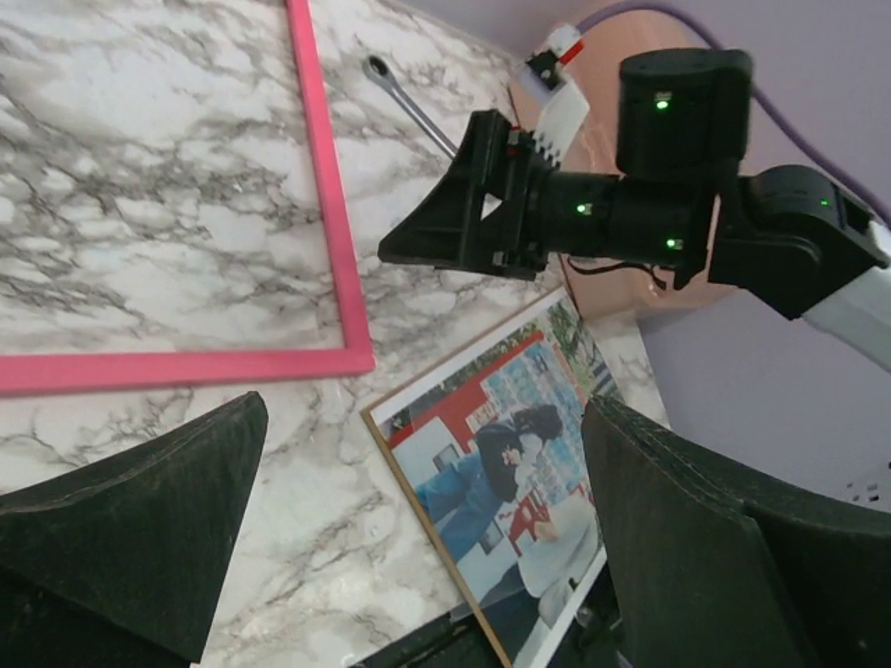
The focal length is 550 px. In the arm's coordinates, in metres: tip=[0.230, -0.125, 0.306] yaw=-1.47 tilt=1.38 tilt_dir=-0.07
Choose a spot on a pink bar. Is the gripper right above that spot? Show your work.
Pink bar: pixel (25, 375)
Going straight down, the gripper lands at: (137, 516)
Gap right in the image ≈ -0.080 m
Gap up in the image ≈ 0.069 m
Image right, in the arm's axes = (cos(yaw), sin(yaw)) = (cos(-1.47), sin(-1.47)) = (0.101, -0.995)
Image up, in the arm's axes = (-sin(yaw), cos(yaw)) = (0.995, 0.101)
Move = gap right × image right + gap up × image up = -0.080 × (0.101, -0.995) + 0.069 × (0.995, 0.101) = (0.061, 0.087) m
Goal = tip + move = (0.230, -0.125) + (0.061, 0.087) = (0.291, -0.038) m
Distance to move = √(0.061² + 0.087²) = 0.106 m
Lined up (within 0.02 m)? 0.106 ≥ 0.02, so no
